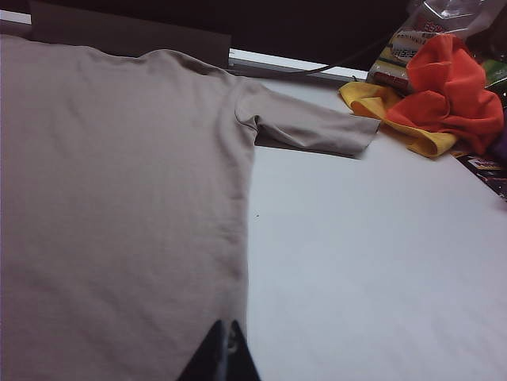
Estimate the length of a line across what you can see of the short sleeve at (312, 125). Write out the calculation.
Actual size ≈ 21.2 cm
Opposite edges: (237, 102), (368, 143)
Size in the image = √((368 - 237)² + (143 - 102)²) = 137 px
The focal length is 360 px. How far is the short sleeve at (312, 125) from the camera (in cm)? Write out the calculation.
Distance = focal length × actual size / size in the image = 360 × 21.2 / 137 = 55.7 cm
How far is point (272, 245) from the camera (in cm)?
31.5
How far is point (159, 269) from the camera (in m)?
0.272
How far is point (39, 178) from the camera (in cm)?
33.4
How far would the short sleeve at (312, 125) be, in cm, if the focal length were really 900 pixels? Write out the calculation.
Distance = focal length × actual size / size in the image = 900 × 21.2 / 137 = 139.3 cm
